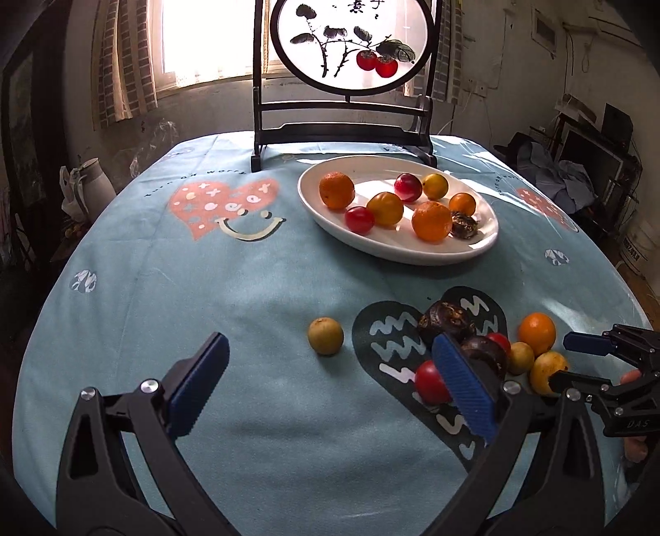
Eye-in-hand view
As the crow flies, the black wooden stand @ (x=342, y=136) to the blue patterned tablecloth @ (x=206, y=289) is 40.0 cm.
The lone small yellow fruit has a width of 2.5 cm.
The direct distance between the white oval plate @ (x=396, y=252) and the lone small yellow fruit @ (x=325, y=335) works out to 9.2 cm.
Between the blue patterned tablecloth and the black wooden stand, the nearer to the camera turns out to be the blue patterned tablecloth.
